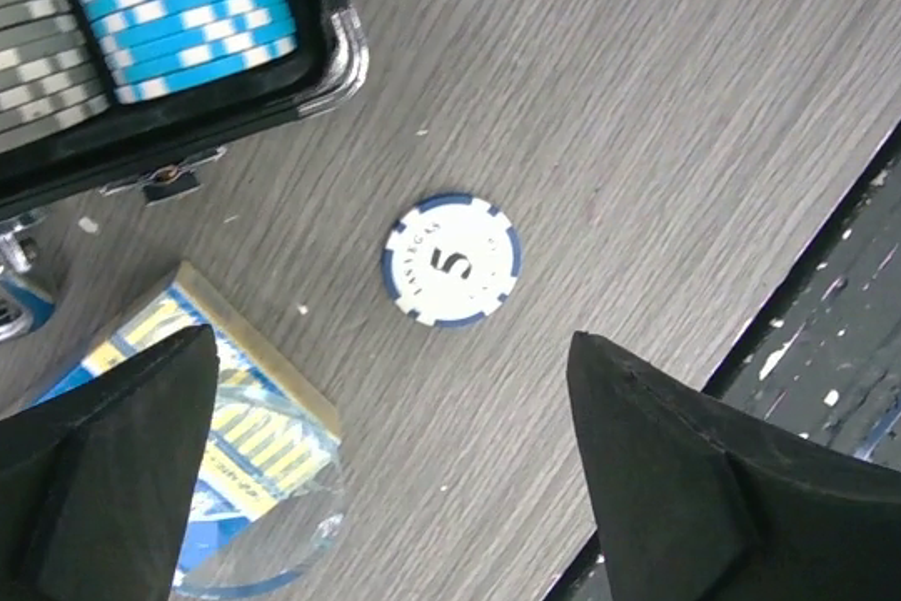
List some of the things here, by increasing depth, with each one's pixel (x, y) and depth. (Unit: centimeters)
1. blue poker chip: [216, 70]; 14.0 cm
2. blue poker chip: [282, 27]; 15.0 cm
3. blue and yellow box: [272, 431]; 19.1 cm
4. white poker chip: [451, 261]; 20.8 cm

